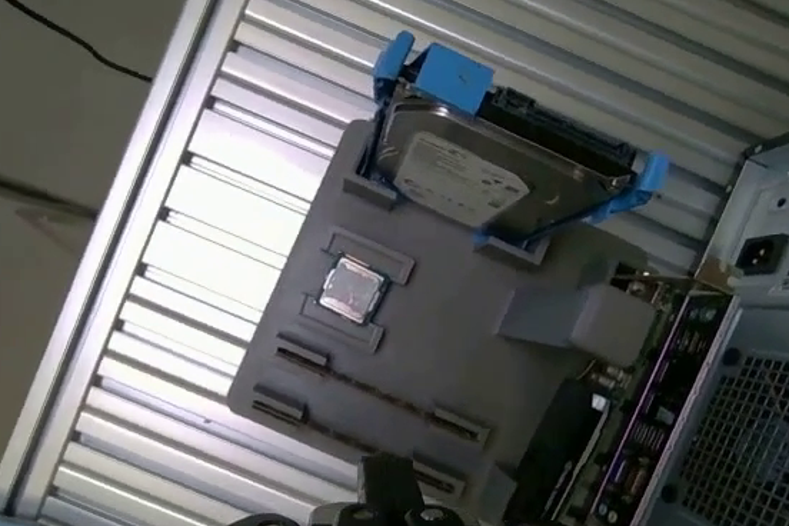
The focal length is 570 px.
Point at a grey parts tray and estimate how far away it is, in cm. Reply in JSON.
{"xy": [378, 353], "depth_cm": 36.6}
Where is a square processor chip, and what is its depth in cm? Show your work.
Position in the image: (352, 289)
Endpoints: (326, 276), (377, 302)
Apparent span = √((377 − 326)² + (302 − 276)²) = 57 px
Physical span ≈ 3.6 cm
Depth = focal length × physical span / apparent span = 570 × 3.6 / 57 = 36.0 cm
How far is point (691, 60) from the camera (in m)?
0.371
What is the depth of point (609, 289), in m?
0.231
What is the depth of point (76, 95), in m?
1.163
